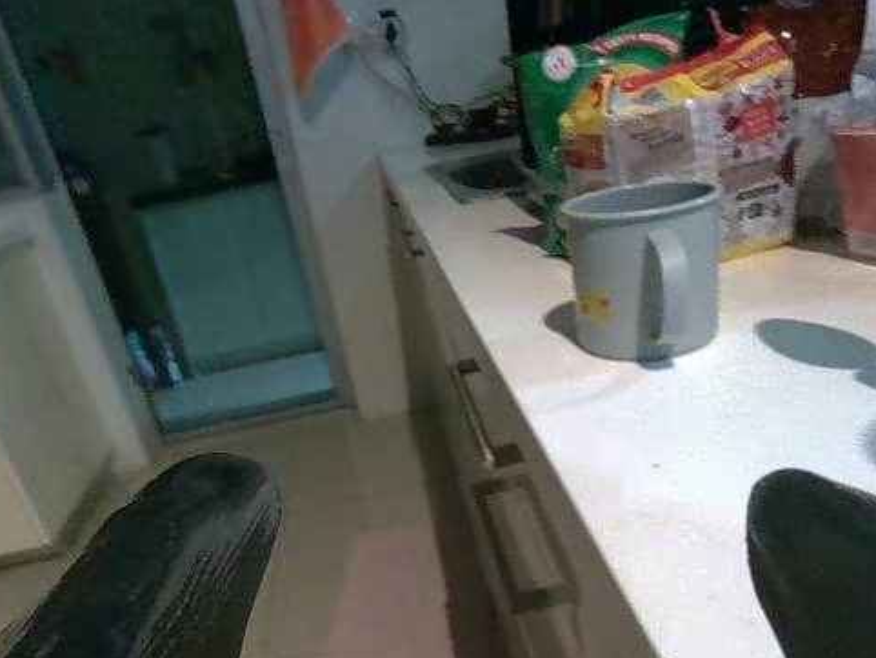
Side to side, the width of the mug at <646, 269> is about 7.4 centimetres.
Measured from the camera, the mug at <646, 269> is 36.8 centimetres away.
